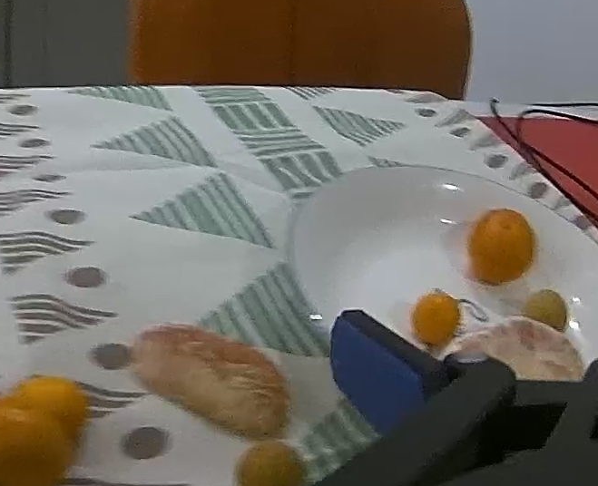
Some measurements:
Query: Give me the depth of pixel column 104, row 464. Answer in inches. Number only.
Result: 9.5
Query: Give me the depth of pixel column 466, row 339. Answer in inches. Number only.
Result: 12.5
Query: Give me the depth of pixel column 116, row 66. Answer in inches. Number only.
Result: 67.1
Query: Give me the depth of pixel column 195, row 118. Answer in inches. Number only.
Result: 18.8
